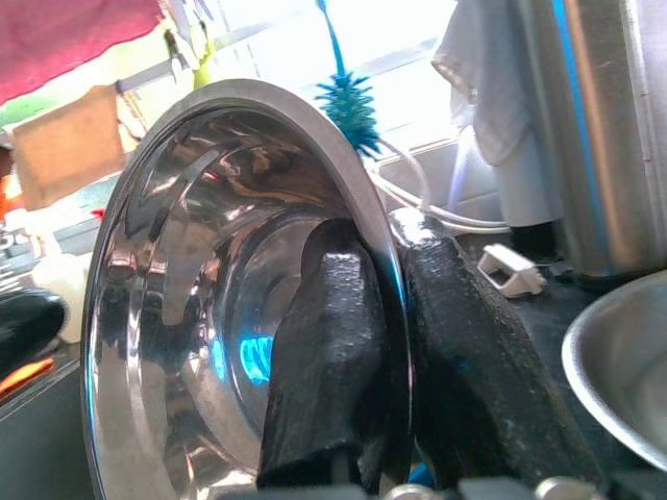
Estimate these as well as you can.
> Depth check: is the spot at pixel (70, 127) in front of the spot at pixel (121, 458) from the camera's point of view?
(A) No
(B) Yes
(A) No
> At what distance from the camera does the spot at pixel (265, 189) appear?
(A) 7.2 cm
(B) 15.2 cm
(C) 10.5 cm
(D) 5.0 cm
(B) 15.2 cm
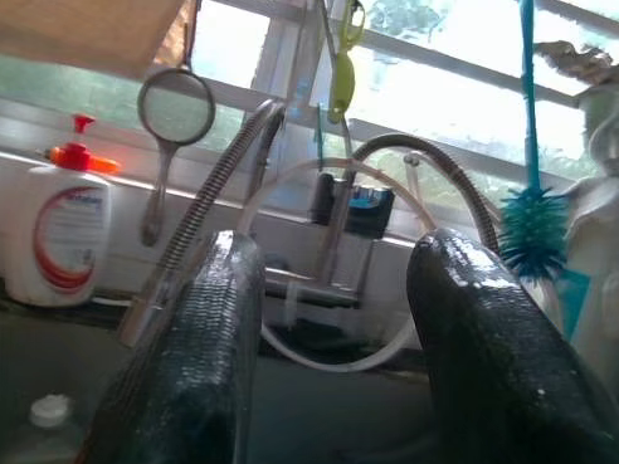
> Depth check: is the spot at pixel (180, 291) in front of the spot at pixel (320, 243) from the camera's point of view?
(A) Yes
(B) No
(A) Yes
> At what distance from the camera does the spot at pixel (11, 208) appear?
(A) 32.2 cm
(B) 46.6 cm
(B) 46.6 cm
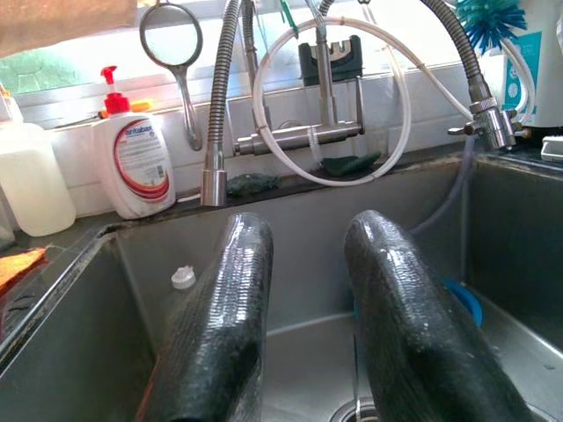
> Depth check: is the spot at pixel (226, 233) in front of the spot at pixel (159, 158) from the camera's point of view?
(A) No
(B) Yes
(B) Yes
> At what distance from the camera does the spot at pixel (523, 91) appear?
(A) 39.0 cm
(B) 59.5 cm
(A) 39.0 cm
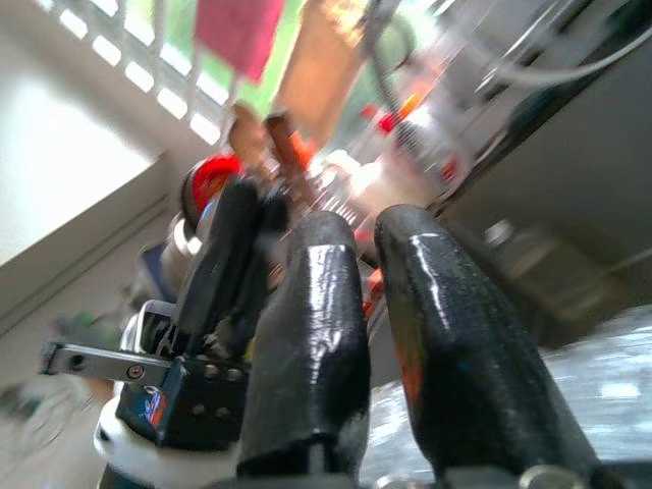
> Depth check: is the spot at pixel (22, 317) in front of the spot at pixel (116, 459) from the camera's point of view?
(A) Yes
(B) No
(B) No
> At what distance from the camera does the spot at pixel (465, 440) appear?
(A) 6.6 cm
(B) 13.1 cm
(A) 6.6 cm
